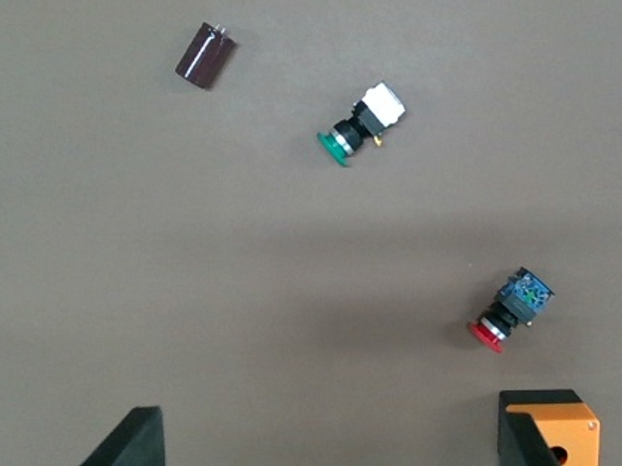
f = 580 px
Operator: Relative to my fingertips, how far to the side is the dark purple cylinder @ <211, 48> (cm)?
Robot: left: 12.7 centimetres
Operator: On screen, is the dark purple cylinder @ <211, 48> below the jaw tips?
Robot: no
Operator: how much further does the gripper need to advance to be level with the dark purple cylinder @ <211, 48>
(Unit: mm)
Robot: 355 millimetres
